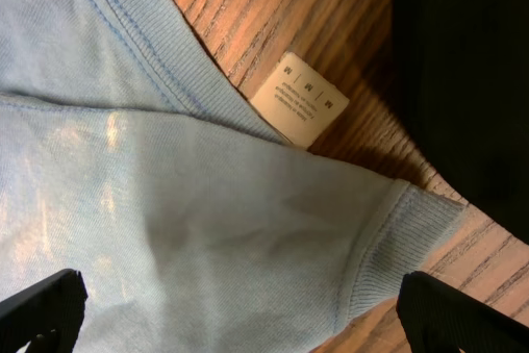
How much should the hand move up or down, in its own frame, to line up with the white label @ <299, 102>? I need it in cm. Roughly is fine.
up 4 cm
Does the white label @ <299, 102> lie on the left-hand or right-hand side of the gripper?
right
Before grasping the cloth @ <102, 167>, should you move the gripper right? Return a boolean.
false
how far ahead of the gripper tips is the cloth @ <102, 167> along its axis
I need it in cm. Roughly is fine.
5 cm
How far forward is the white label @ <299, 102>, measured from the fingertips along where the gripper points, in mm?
40 mm
